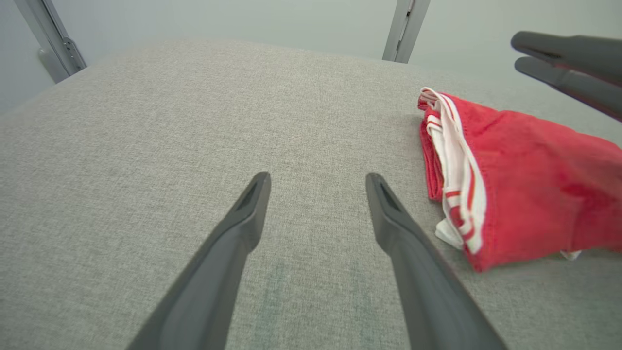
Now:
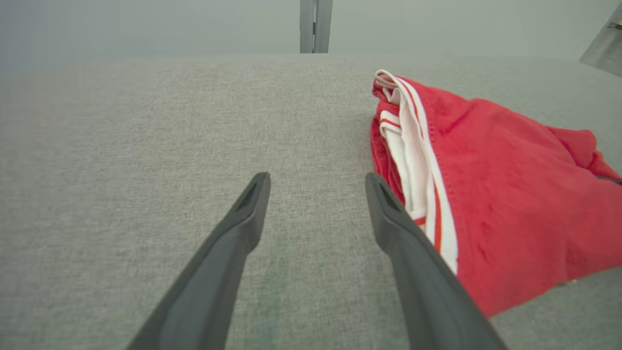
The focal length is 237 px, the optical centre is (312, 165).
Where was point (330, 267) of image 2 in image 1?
[422, 203]
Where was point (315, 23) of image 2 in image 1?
[400, 41]
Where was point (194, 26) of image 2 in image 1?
[298, 24]
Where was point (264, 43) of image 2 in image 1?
[353, 48]
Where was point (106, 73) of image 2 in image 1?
[248, 50]
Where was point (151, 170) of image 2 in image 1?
[298, 120]
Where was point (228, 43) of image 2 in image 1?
[322, 43]
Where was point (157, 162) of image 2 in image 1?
[301, 116]
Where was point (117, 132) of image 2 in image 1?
[269, 92]
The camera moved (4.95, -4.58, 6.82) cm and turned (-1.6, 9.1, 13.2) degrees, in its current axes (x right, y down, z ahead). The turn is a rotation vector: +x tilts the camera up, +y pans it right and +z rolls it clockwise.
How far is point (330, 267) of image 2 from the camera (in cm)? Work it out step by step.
In image 1: (422, 203)
Lens distortion: small
Corrected for the turn = (422, 203) rotated by (1.6, -9.1, -13.2) degrees = (384, 174)
Disparity in y = 174 - 267 = -93 px
Pixels from centre = 174 - 165 = 9 px
Depth = (focal length * move down - pixels from centre * move ahead) / disparity = (237 * (-4.58) - 9 * 6.82) / (-93) = (-1085.46 - 61.38) / (-93) = -1146.84 / (-93) = 12.3 cm
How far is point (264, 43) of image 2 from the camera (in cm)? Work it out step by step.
In image 1: (353, 48)
Lens distortion: small
Corrected for the turn = (353, 48) rotated by (1.6, -9.1, -13.2) degrees = (287, 38)
Disparity in x = 287 - 264 = 23 px
Pixels from centre = 287 - 312 = -25 px
Depth = (focal length * move right - pixels from centre * move ahead) / disparity = (237 * 4.95 - (-25) * 6.82) / 23 = (1173.15 - (-170.5)) / 23 = 1343.65 / 23 = 58.4 cm
